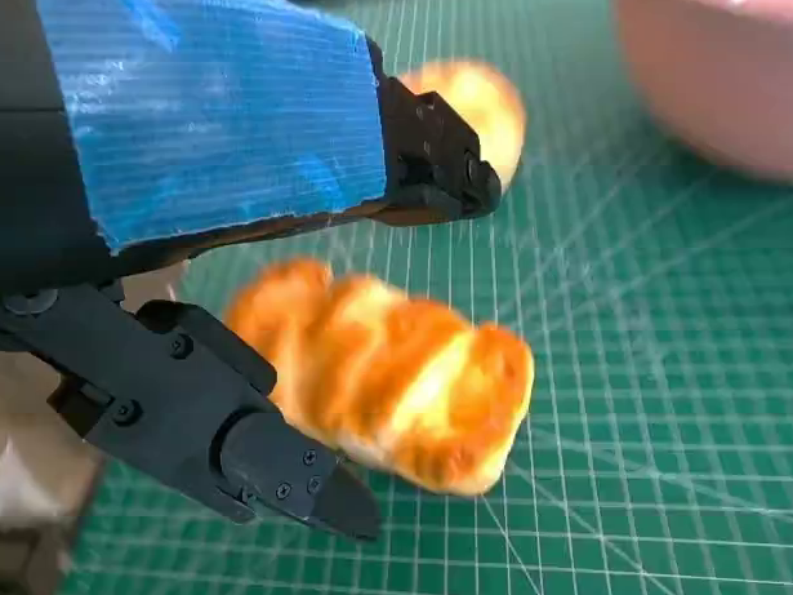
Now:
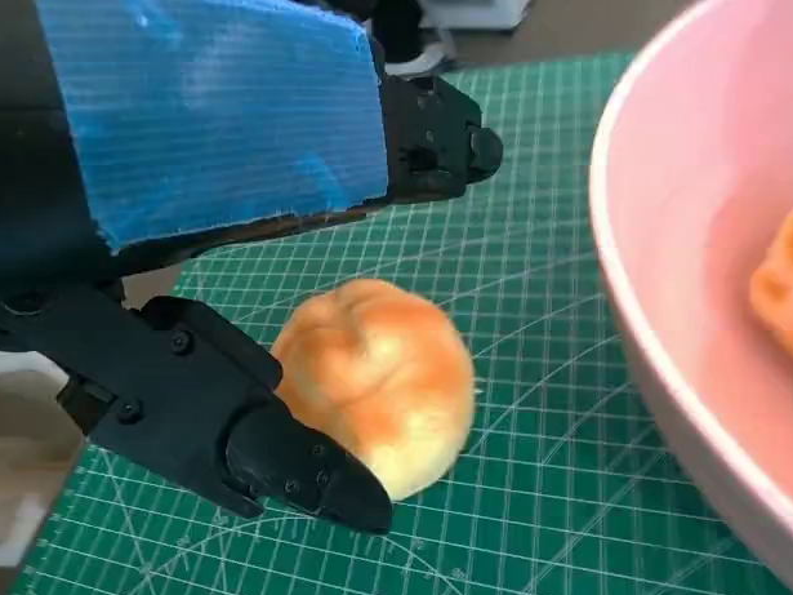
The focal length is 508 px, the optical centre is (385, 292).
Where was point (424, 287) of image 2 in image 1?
hidden
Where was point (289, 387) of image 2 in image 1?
hidden
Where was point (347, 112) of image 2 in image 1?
moved
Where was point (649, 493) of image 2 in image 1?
[638, 177]
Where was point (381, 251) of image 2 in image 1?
hidden
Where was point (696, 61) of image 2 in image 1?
out of view
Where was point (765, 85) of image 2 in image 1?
out of view
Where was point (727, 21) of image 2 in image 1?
out of view
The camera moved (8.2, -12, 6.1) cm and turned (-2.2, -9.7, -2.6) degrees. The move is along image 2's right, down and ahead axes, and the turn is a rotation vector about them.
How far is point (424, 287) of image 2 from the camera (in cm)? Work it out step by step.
In image 1: hidden, so can't triangulate
Depth by eye ~ 22.6 cm
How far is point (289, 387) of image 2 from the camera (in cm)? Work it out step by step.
In image 1: hidden, so can't triangulate
Depth by eye ~ 16.2 cm
